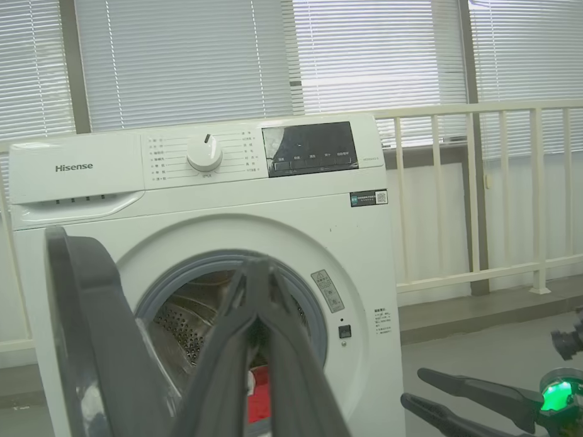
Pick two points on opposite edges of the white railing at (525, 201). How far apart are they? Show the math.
True span ≈ 85.2 cm
Edges: (522, 103), (528, 272)
Apparent span = √((528 - 522)² + (272 - 103)²) = 169 px
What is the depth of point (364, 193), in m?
0.50
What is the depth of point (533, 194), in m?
1.57
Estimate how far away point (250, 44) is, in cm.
141.7
